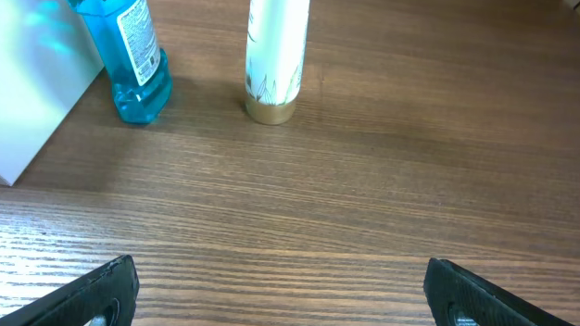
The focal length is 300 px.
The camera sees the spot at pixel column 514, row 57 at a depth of 41.4 cm.
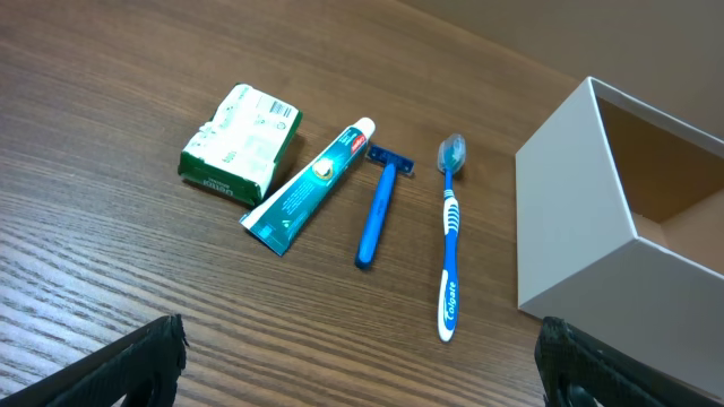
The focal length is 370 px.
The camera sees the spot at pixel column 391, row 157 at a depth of 31.0 cm.
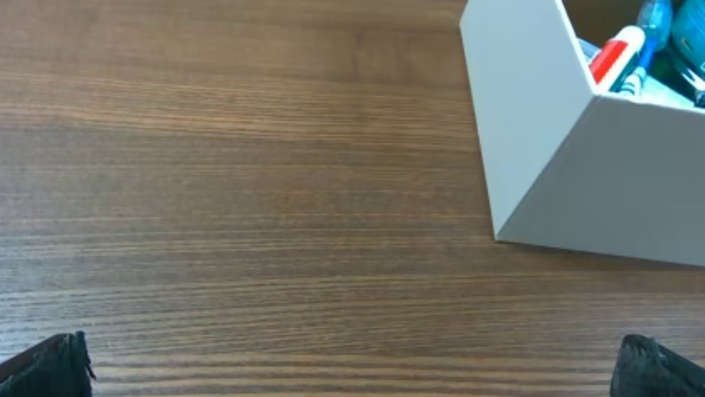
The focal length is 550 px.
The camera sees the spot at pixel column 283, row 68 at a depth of 33.0 cm.
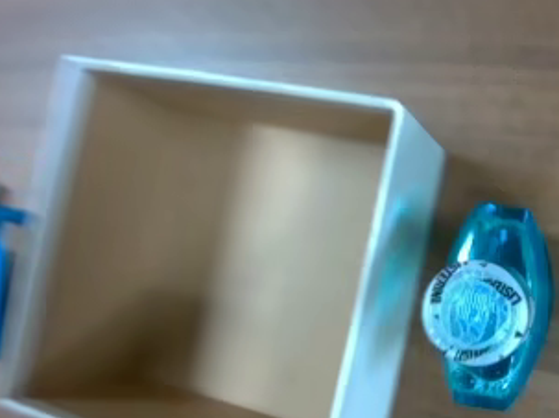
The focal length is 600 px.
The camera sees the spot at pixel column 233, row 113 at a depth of 38.2 cm.
